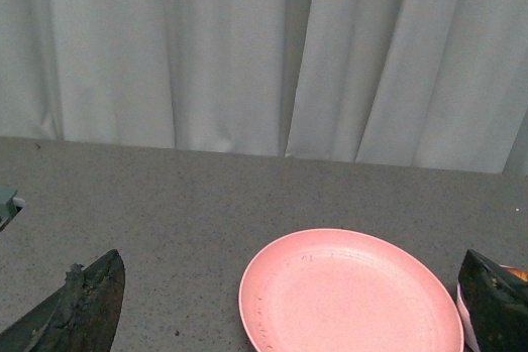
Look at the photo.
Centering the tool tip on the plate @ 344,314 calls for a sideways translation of 3.5 inches to the right.
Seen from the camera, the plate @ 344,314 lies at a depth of 16.8 inches.
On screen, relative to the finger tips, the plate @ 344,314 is lower.
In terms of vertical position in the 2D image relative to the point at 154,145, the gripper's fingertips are further down.
